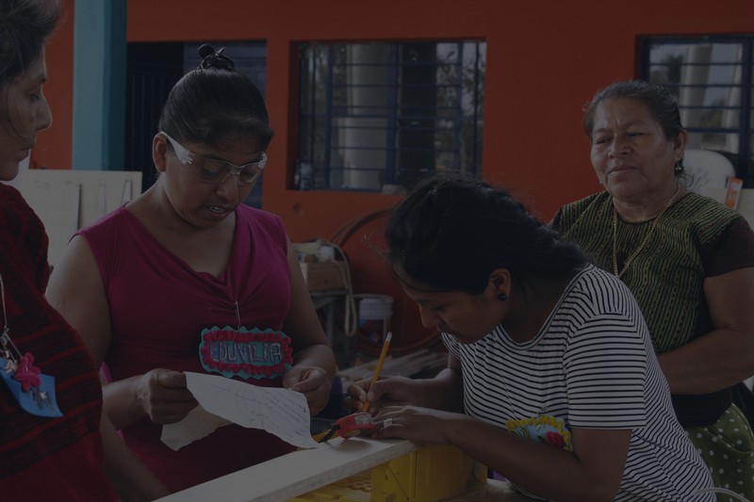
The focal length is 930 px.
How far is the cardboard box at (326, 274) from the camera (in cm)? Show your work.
Opposite edges: (303, 277), (345, 275)
Actual size ≈ 34.0 cm
Apparent size = sqrt((345 - 303)^2 + (277 - 275)^2) = 42 px
Distance = focal length * actual size / apparent size = 930 * 34.0 / 42 = 752.9 cm
